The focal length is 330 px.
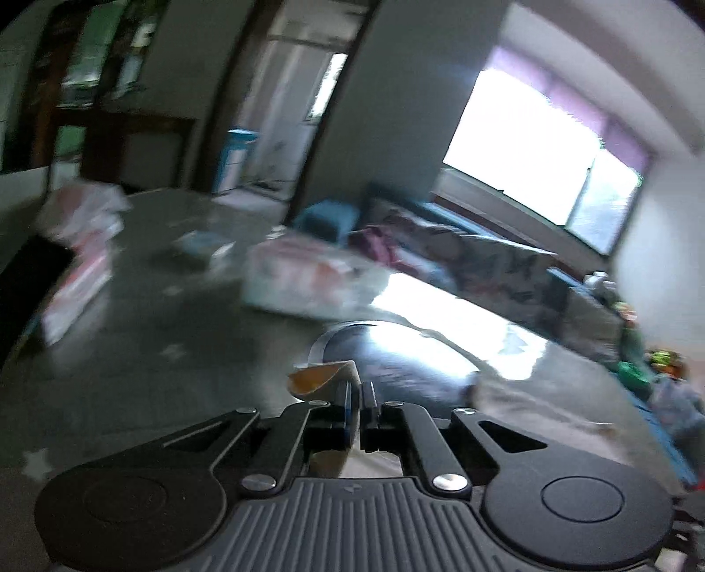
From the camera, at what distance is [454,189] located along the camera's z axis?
2489 millimetres

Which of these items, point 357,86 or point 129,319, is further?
point 357,86

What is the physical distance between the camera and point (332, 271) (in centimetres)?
37.2

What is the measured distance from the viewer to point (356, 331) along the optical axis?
0.406m

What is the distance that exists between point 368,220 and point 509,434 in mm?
1861

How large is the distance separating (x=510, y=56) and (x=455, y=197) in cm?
149.1

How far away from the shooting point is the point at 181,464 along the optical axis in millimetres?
60

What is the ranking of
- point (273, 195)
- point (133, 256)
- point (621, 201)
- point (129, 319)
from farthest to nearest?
point (273, 195) > point (621, 201) > point (133, 256) > point (129, 319)

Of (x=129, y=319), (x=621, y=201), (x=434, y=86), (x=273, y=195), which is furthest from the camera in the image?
(x=273, y=195)

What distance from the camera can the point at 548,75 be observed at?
195.0cm

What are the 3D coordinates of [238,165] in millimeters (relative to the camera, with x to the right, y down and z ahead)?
(-1234, -1531, 3084)

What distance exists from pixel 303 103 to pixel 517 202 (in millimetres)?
2923

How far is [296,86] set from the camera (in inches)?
138.24

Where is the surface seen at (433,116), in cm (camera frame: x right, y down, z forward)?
(49.7, -120.5, 174.3)

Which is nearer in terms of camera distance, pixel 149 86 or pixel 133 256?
pixel 133 256

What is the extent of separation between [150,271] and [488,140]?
2.863 meters

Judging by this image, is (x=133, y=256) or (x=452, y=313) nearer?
(x=133, y=256)

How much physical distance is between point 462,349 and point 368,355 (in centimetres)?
17.9

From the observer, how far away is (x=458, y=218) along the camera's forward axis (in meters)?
1.993

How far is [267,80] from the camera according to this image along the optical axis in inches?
132.82

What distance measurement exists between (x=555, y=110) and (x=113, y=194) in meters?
3.245

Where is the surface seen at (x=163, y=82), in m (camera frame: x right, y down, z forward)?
(-1.461, -1.739, 1.717)

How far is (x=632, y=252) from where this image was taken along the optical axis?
226.4cm
